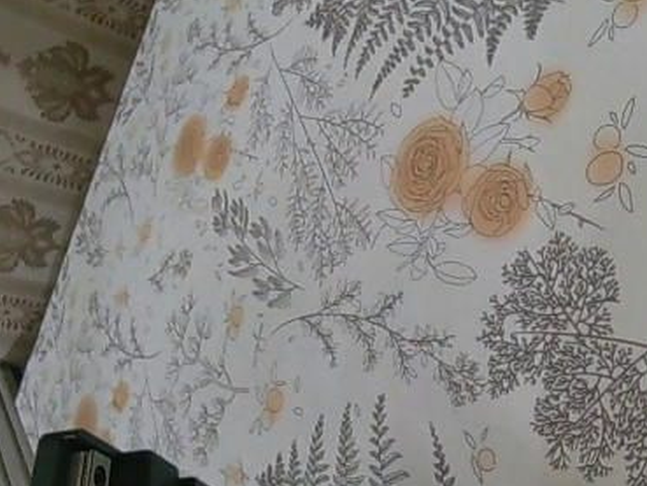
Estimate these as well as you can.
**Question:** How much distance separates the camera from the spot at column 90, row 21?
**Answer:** 608 millimetres

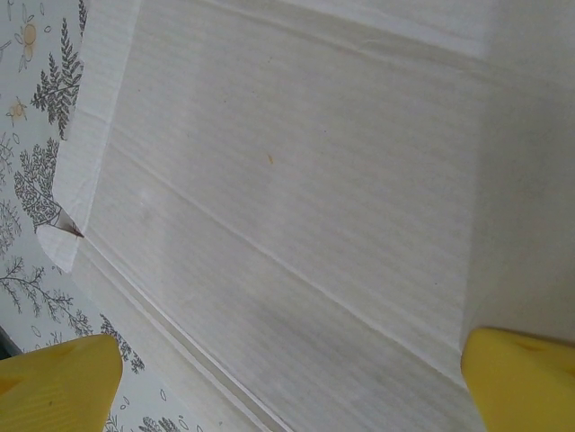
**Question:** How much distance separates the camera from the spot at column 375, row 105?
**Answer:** 101 millimetres

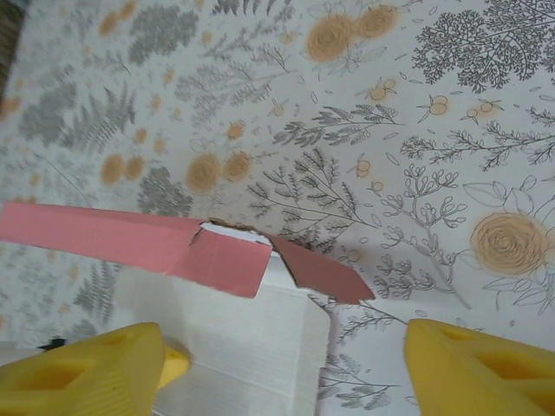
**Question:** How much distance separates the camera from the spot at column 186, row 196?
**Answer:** 342 millimetres

